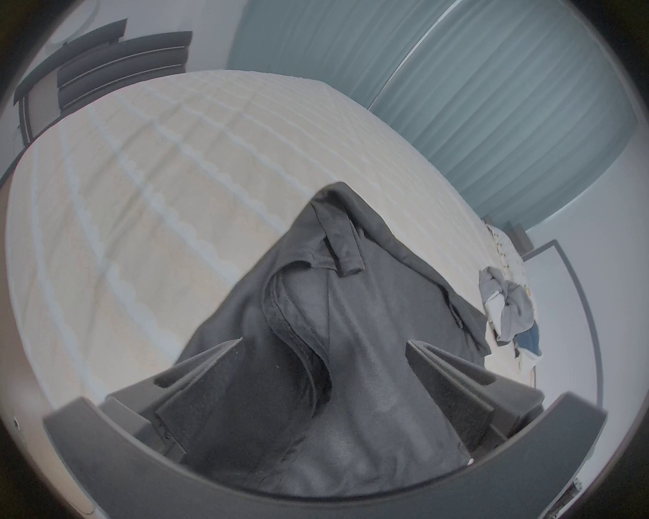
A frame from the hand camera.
the point at (362,215) z distance from camera ... 22.6cm
real distance the point at (344,406) to the point at (241,164) ... 29.4cm
the point at (344,406) distance from viewpoint ... 12.5cm
closest between the point at (213,303) and the point at (192,188) ... the point at (213,303)
line length the point at (213,303) to the point at (192,188) ... 13.0cm
